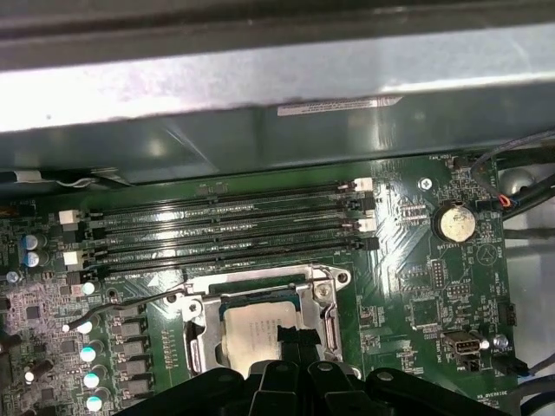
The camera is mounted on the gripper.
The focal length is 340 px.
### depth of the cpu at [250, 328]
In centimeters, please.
The camera depth at the cpu at [250, 328] is 18.2 cm.

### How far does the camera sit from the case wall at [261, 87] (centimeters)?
The case wall at [261, 87] is at a depth of 4.0 cm.

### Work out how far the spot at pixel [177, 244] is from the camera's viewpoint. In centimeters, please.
The camera depth at the spot at pixel [177, 244] is 18.7 cm.

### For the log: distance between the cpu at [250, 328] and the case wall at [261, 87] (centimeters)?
The real-world distance between the cpu at [250, 328] and the case wall at [261, 87] is approximately 16.2 cm.

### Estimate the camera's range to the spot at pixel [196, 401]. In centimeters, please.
The estimated depth of the spot at pixel [196, 401] from the camera is 9.2 cm.

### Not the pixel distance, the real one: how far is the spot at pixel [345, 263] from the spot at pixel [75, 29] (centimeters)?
The actual distance between the spot at pixel [345, 263] and the spot at pixel [75, 29] is close to 17.3 cm.

